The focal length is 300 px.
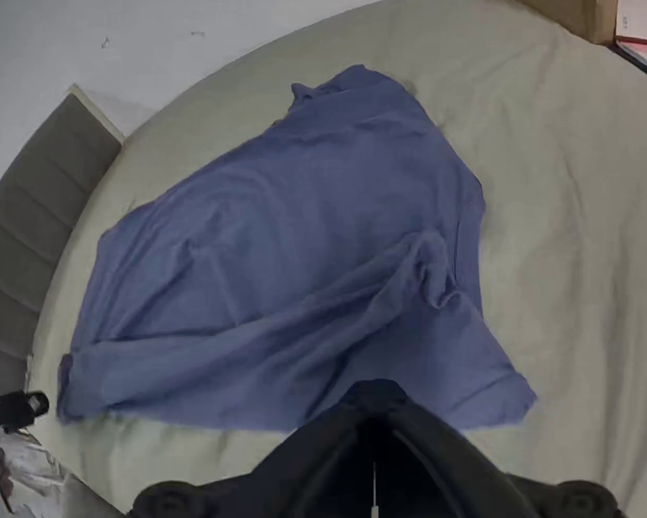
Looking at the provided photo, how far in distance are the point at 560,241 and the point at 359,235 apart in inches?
6.36

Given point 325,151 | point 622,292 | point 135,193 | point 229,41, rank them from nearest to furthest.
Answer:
1. point 622,292
2. point 325,151
3. point 135,193
4. point 229,41

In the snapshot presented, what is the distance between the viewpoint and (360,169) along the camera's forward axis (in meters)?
0.273

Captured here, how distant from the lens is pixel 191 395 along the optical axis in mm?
206

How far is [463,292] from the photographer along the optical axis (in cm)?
18.1

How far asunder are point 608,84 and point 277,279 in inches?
18.17

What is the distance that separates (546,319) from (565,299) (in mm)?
21

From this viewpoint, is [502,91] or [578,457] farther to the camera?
[502,91]

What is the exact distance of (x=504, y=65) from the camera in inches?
11.67

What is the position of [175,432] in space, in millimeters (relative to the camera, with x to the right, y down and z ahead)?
(-148, 162, 234)

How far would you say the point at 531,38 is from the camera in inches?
12.24

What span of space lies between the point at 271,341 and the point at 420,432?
0.150 meters

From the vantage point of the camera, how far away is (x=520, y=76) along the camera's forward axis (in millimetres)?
273

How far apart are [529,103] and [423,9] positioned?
499mm

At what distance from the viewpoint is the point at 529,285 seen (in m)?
0.171

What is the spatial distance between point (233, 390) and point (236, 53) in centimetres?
106.9

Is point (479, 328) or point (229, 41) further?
point (229, 41)

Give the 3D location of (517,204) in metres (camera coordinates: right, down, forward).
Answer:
(0.155, -0.045, 0.202)

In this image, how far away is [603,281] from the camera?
144 millimetres

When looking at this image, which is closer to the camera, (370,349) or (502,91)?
(370,349)

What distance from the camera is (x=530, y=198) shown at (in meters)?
0.199

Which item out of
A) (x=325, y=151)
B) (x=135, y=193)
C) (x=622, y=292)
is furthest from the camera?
(x=135, y=193)

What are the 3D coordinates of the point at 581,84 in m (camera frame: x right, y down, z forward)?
(0.309, -0.224, 0.228)
